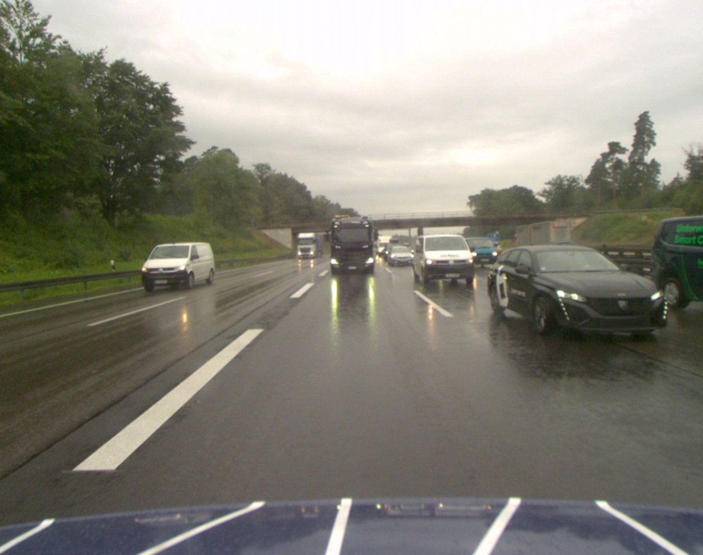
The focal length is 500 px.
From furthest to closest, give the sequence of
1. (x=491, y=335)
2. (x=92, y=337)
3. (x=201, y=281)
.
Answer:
(x=201, y=281) > (x=92, y=337) > (x=491, y=335)

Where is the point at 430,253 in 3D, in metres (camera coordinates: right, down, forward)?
(3.00, -0.94, 19.04)

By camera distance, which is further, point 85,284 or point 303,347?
point 85,284

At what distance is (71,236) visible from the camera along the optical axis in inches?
1190

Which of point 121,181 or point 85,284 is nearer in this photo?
point 85,284

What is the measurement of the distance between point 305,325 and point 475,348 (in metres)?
3.96

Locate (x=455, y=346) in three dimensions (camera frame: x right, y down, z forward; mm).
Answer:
(1665, 1101, 8139)

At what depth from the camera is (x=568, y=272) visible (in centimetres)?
987

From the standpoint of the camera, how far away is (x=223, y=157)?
67.9m

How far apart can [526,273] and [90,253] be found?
90.8ft

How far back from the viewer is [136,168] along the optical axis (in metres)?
39.5

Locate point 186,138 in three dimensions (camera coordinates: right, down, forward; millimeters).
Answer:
(-13173, -11054, 38788)

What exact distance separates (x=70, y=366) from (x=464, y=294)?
555 inches

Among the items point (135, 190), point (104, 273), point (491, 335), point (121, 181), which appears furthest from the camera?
point (135, 190)

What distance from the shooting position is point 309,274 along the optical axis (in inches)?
1144

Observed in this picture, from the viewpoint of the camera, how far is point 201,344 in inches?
343

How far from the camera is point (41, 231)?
95.8ft

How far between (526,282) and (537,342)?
1276mm

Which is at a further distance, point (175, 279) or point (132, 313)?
point (175, 279)

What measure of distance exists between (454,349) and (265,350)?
3.03 m

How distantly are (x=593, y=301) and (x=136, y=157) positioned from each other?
39211 mm

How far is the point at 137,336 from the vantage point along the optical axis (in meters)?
9.87

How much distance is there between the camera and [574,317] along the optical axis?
743 cm
